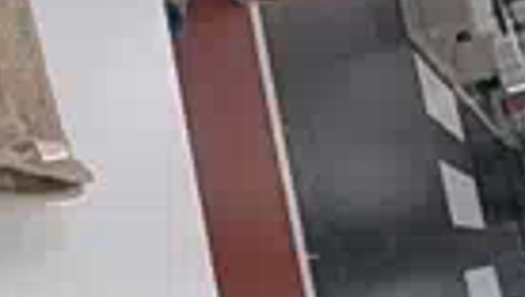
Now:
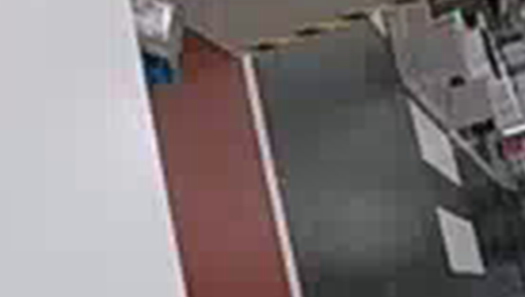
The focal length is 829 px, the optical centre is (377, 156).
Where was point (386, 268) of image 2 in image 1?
[388, 219]
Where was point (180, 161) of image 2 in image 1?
[188, 107]
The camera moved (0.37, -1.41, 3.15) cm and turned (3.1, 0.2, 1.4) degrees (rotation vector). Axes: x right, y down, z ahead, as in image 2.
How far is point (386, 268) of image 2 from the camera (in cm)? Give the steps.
Same point in image 1: (388, 219)
Lens distortion: small
With the camera's turn undone = (388, 219) rotated by (-3.1, -0.2, -1.4) degrees = (387, 264)
Disparity in y = 264 - 268 = -4 px, too small to triangulate
Depth: about 459.8 cm
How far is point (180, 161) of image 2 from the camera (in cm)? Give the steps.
Same point in image 1: (188, 107)
Lens distortion: small
With the camera's turn undone = (188, 107) rotated by (-3.1, -0.2, -1.4) degrees = (185, 157)
Disparity in x = 185 - 180 = 5 px, too small to triangulate
Depth: about 249.5 cm
